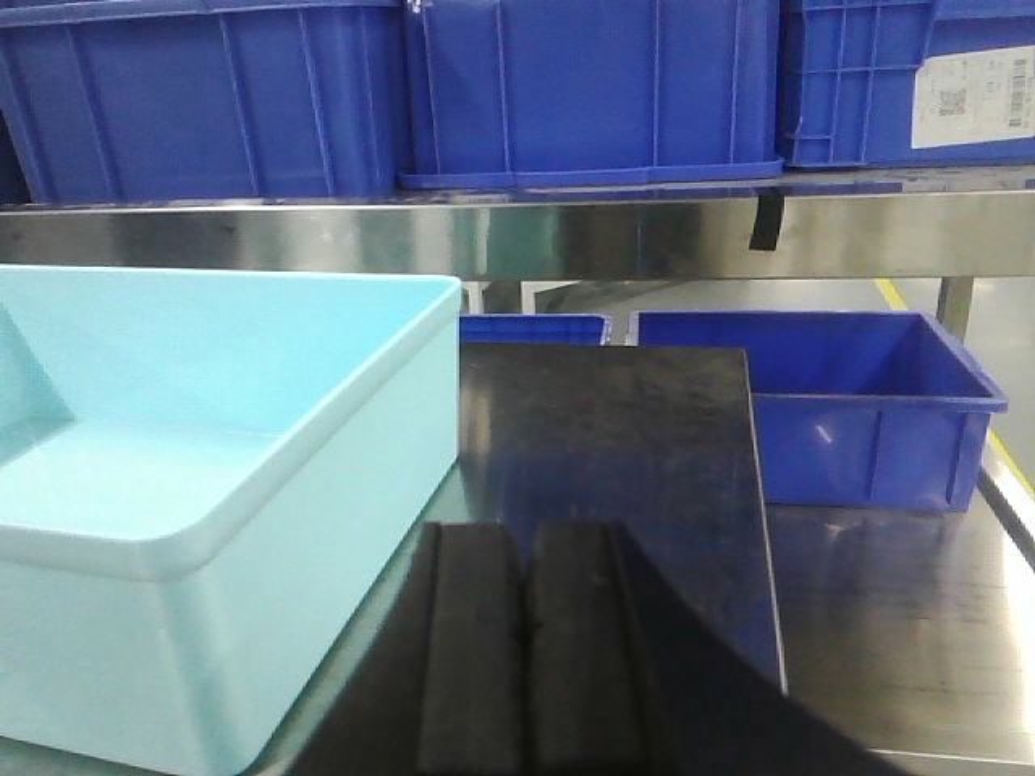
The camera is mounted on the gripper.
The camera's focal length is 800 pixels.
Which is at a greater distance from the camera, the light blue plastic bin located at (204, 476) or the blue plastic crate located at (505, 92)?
the blue plastic crate
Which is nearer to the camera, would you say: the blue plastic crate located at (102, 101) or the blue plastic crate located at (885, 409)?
the blue plastic crate located at (102, 101)
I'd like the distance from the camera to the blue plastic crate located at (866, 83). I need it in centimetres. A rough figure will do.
67 centimeters
